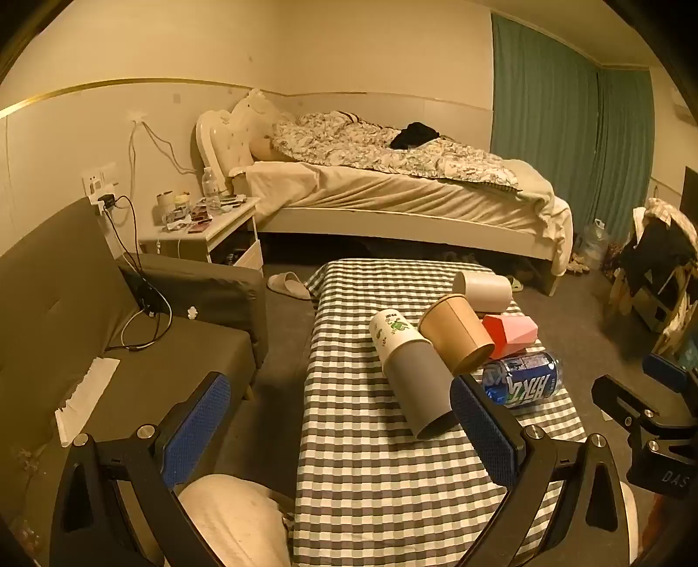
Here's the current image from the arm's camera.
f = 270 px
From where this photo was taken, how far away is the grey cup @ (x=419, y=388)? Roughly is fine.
It's about 26 cm away.
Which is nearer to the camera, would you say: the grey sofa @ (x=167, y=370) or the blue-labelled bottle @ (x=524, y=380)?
The blue-labelled bottle, by the look of it.
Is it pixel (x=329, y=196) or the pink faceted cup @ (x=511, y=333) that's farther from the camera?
That's pixel (x=329, y=196).
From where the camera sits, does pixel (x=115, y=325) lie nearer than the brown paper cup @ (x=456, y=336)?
No
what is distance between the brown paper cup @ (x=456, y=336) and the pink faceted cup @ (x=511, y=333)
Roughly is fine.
That's roughly 10 cm.
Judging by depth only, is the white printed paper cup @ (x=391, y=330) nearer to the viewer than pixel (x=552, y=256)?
Yes
